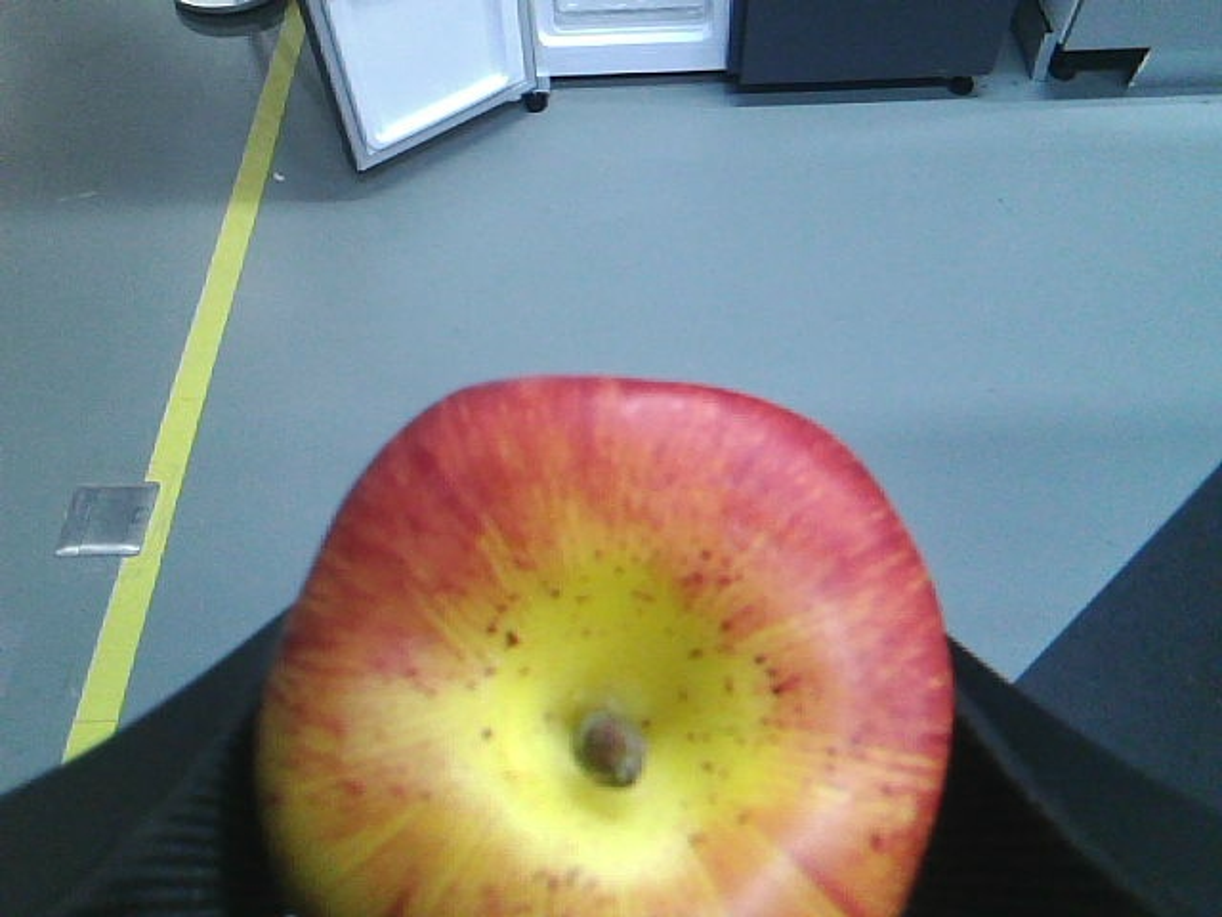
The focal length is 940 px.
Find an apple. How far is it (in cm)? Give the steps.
Pixel: (613, 660)
Endpoints: (279, 646), (946, 646)
Apparent span = 946 − 279 = 667 px
Real span ≈ 6.3 cm
Depth = focal length × real span ÷ apparent span = 940 × 6.3 ÷ 667 = 8.9 cm
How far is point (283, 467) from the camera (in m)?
1.377
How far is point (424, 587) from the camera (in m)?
0.088
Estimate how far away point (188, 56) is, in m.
1.966
